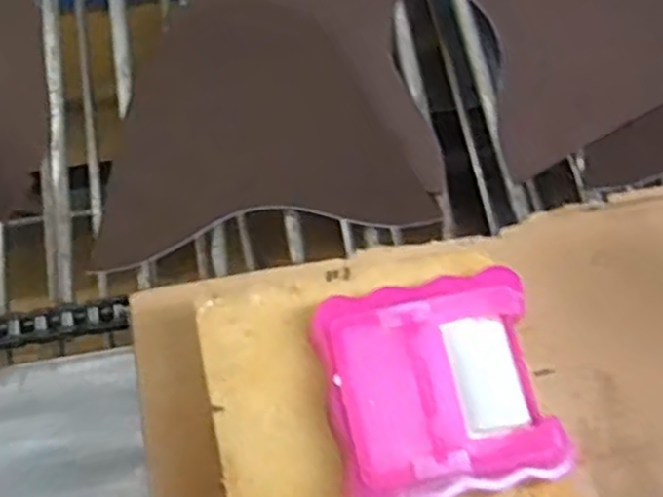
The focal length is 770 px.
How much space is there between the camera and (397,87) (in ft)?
2.00

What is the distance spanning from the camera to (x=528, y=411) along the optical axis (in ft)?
1.22

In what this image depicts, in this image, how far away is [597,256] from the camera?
53.4cm

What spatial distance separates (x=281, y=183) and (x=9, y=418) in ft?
1.27

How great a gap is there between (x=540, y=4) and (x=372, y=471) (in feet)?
1.55

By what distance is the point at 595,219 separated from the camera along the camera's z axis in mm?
539

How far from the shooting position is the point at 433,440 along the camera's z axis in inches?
14.34

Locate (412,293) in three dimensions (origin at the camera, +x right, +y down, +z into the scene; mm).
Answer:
(40, 23, 390)

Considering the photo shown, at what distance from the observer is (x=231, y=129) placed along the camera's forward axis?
77.8cm

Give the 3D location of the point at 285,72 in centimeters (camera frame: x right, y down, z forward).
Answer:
(-4.7, -17.0, 74.7)

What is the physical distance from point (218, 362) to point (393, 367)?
97 millimetres

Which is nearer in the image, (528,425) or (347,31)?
(528,425)

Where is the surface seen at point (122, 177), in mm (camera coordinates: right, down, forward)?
(-216, -72, 779)

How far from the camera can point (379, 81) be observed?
615 millimetres

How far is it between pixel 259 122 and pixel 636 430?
0.46 m

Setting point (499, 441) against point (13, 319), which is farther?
point (13, 319)

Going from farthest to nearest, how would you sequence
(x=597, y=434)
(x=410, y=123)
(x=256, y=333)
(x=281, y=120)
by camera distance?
(x=281, y=120), (x=410, y=123), (x=597, y=434), (x=256, y=333)

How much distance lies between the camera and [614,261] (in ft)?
1.76

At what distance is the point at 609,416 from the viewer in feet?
1.65

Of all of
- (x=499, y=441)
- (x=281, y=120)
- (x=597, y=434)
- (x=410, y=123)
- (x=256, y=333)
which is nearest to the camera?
(x=499, y=441)

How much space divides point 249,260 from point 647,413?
479mm

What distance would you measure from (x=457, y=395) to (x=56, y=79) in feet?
1.37
